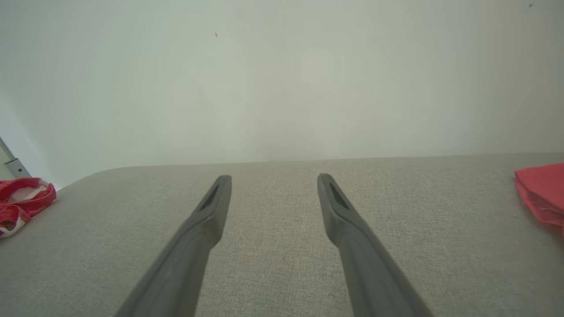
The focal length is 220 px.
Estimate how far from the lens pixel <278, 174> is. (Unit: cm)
Roughly 34.5 centimeters.
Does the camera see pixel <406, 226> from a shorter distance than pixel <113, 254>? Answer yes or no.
Yes.
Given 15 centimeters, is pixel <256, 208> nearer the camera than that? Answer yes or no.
No.
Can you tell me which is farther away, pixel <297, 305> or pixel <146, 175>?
Pixel <146, 175>.
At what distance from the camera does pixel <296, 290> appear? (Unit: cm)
Roughly 16.8 centimeters.
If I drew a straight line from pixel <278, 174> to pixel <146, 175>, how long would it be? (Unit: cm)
Roughly 29.4 centimeters.
